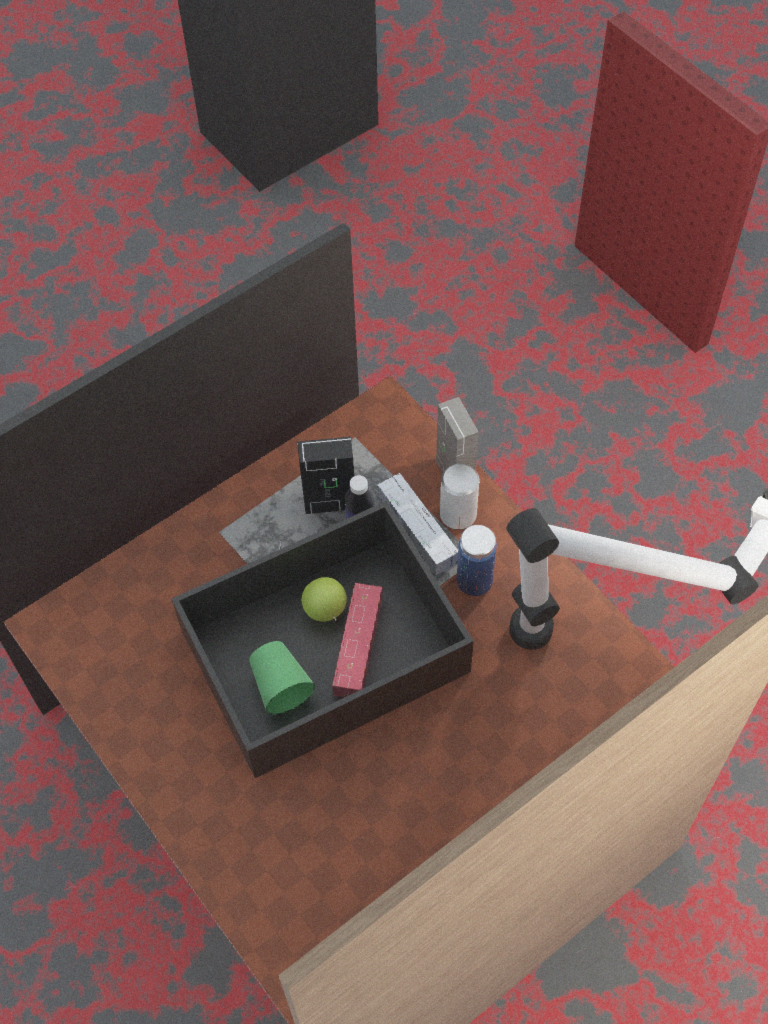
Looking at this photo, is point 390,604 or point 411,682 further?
point 390,604

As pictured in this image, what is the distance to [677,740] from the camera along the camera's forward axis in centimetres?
201.1

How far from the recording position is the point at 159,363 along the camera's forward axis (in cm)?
241.1

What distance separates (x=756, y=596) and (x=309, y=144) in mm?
1693

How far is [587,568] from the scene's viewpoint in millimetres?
3181

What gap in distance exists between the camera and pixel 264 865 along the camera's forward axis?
220.0 centimetres

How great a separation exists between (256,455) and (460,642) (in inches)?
29.79

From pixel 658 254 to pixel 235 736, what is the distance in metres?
1.73

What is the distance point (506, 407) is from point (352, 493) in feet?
3.63

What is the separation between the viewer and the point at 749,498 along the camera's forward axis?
327.0 centimetres

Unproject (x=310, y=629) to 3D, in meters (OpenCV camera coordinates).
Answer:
(-0.126, 0.201, 2.405)

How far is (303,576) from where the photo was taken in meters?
2.45

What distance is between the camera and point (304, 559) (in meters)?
2.40

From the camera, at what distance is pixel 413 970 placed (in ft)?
6.41

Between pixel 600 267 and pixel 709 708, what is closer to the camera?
pixel 709 708

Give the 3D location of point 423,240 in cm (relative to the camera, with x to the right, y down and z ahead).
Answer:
(10.4, -71.3, 369.4)

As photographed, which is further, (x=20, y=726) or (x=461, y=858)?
(x=20, y=726)
